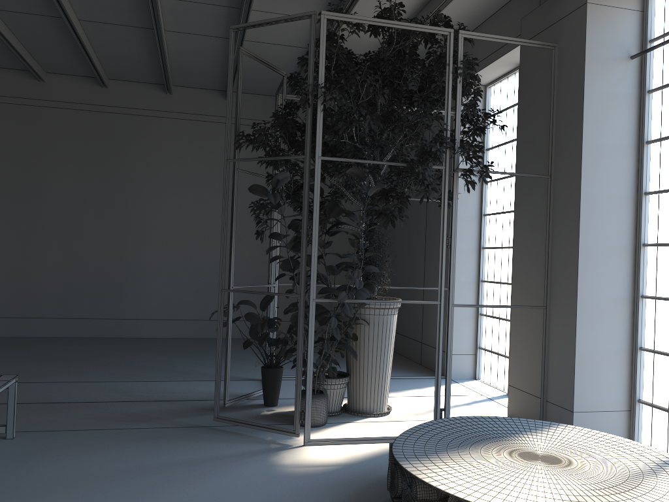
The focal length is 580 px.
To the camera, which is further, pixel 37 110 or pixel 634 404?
pixel 37 110

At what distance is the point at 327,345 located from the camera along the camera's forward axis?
491cm

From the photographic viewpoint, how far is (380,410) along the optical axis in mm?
5486

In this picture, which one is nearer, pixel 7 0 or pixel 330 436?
pixel 330 436

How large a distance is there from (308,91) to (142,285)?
6.34 m

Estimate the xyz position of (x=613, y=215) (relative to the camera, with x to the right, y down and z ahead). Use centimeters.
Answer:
(227, -29, 473)

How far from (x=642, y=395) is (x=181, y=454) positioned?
143 inches

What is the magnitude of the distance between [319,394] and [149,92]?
22.7 feet

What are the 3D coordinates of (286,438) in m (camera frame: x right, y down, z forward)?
(-0.39, 1.51, 4.67)

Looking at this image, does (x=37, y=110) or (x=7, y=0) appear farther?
(x=37, y=110)

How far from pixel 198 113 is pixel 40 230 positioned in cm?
323

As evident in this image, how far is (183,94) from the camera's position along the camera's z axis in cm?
999

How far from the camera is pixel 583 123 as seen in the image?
4.67 metres

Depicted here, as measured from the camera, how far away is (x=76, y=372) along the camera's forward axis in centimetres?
688

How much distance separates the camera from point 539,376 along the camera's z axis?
5.10 metres

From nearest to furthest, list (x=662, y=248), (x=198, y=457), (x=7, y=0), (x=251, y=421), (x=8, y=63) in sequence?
(x=198, y=457)
(x=662, y=248)
(x=251, y=421)
(x=7, y=0)
(x=8, y=63)

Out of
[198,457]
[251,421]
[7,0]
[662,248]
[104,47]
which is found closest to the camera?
[198,457]

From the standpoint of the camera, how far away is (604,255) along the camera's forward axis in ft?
15.4

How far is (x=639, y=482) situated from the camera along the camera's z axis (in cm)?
298

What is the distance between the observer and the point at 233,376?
701 cm

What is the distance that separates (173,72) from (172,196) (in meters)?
2.04

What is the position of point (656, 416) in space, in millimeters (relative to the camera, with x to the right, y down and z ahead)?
(2520, 1292, 4537)

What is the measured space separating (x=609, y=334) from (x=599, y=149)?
151 cm
